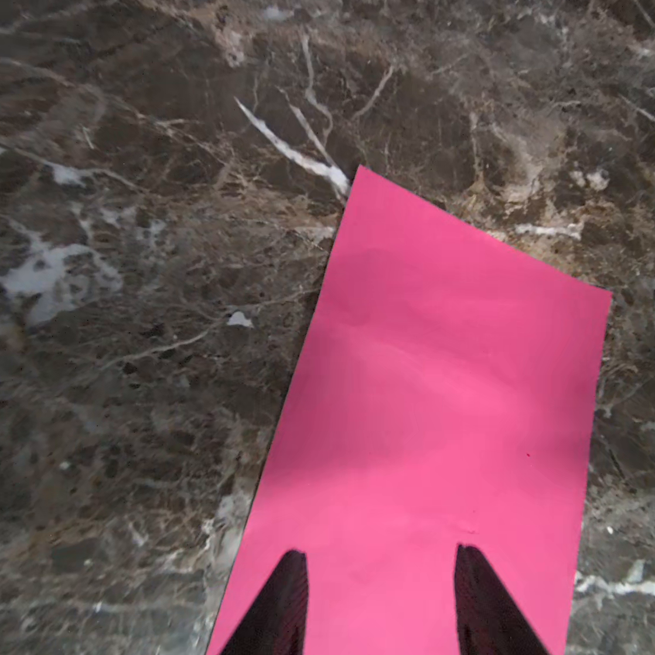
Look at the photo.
Lateral offset direction of the pink sheet near (430, 450) relative to the TCP: left or right? Answer: right
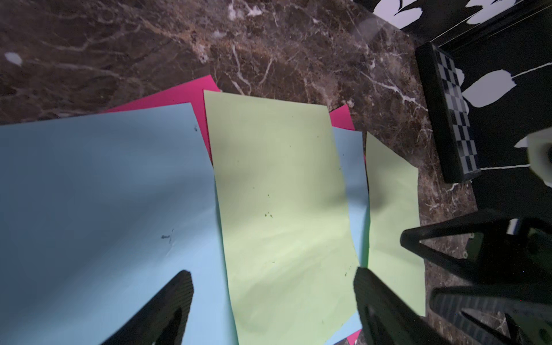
Lateral offset direction of the blue paper near (108, 199) relative to the TCP: left or right? Answer: left
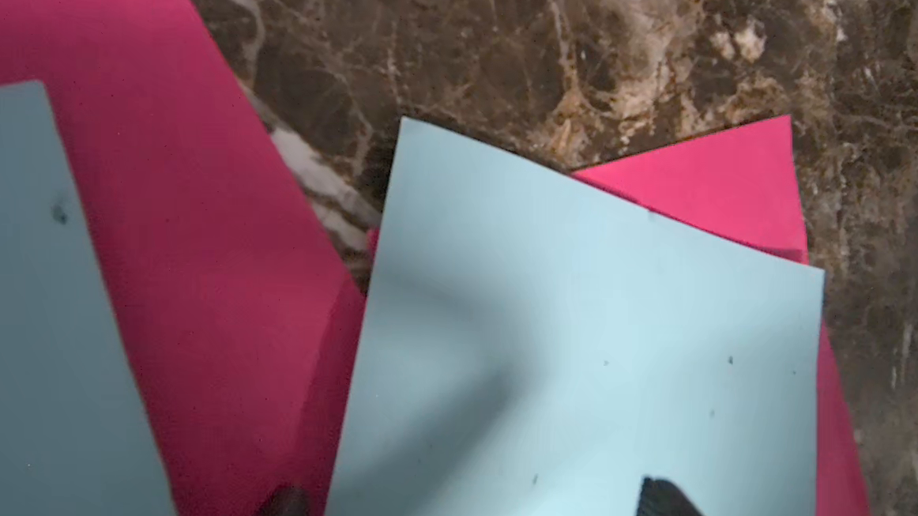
Lateral offset direction of the light blue paper near (588, 347) relative to the TCP: left or right? Answer: right
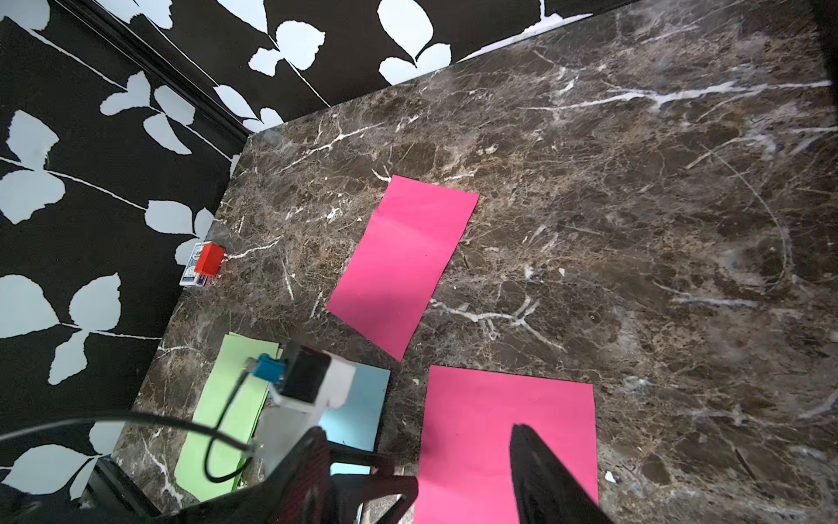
Lateral offset direction of the pink sheet near (379, 299) relative to the TCP: left or right? Answer: left
